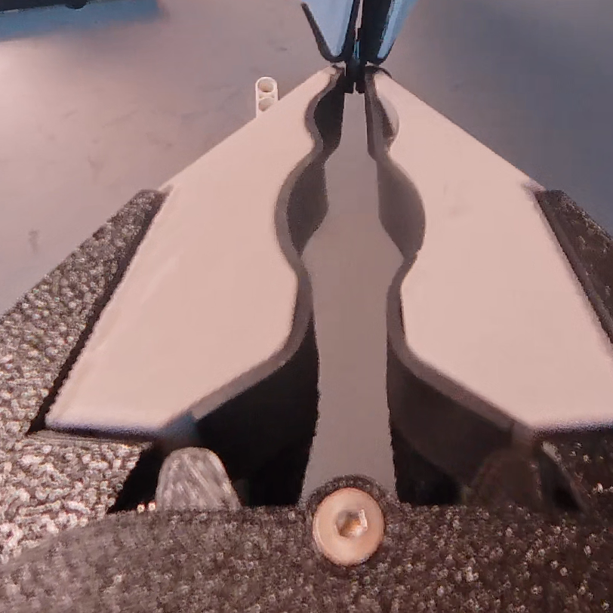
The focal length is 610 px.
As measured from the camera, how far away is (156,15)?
0.685 ft

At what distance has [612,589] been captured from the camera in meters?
0.054

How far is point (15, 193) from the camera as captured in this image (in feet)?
0.626

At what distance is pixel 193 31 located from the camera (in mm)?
209

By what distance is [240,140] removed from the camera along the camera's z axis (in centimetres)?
10.7

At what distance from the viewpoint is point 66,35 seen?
204 mm

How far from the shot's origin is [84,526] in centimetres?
6.5

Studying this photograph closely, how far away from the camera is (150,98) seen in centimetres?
20.1

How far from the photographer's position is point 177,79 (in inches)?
8.03
